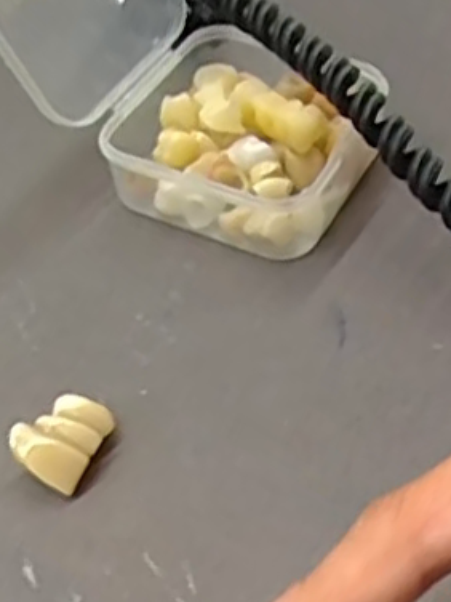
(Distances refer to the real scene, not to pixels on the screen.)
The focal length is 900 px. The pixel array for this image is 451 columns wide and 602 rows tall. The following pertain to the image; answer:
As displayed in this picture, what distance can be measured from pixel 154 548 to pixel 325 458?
0.121ft

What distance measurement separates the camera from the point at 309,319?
19.6 cm

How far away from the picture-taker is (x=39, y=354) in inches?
7.76

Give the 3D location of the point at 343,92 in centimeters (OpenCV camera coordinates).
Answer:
(2.7, -4.7, 20.7)

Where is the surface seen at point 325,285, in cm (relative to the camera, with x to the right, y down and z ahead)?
(2.3, -0.3, 20.2)

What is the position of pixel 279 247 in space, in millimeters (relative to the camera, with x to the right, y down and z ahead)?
(12, -12, 207)

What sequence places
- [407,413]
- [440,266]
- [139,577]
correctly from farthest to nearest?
[440,266]
[407,413]
[139,577]

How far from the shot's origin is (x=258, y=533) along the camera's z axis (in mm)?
163

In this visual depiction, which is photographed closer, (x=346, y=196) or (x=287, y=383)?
(x=287, y=383)

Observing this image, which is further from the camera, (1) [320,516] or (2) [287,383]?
(2) [287,383]

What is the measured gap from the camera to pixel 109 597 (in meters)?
0.153

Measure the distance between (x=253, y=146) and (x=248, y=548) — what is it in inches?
3.96

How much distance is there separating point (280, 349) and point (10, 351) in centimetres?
5.7

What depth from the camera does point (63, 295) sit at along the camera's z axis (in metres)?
0.207

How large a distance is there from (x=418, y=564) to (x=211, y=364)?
79 millimetres

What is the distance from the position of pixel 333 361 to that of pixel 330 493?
32mm

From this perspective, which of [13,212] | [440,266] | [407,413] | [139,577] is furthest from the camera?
[13,212]

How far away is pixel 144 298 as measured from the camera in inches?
8.08

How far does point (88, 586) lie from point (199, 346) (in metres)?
0.058

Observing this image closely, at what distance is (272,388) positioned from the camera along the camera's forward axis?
18.5 cm

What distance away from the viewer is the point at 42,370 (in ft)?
0.635

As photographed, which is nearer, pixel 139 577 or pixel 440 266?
pixel 139 577

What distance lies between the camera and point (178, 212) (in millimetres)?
216
